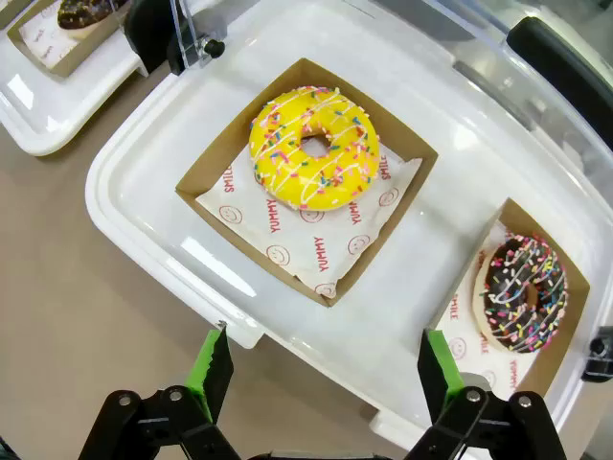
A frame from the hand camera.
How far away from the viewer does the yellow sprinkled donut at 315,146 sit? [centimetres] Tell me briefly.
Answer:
About 25.3 centimetres from the camera.
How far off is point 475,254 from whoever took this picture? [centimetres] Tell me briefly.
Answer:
Roughly 24.3 centimetres from the viewpoint.
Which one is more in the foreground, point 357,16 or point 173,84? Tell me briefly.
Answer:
That's point 173,84.
